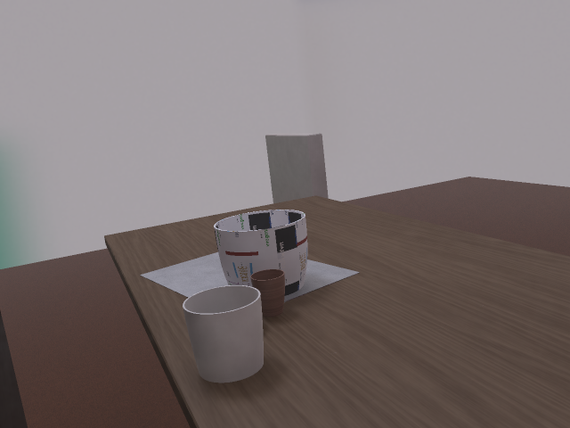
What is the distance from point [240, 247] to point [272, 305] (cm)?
11.0 cm
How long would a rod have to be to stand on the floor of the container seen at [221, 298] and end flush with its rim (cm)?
8.2 cm
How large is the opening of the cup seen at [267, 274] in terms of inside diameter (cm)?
4.8 cm
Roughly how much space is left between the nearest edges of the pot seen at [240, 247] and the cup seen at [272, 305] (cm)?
2.1 cm
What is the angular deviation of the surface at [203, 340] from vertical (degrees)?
4 deg
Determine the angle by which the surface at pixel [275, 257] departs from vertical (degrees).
4 deg
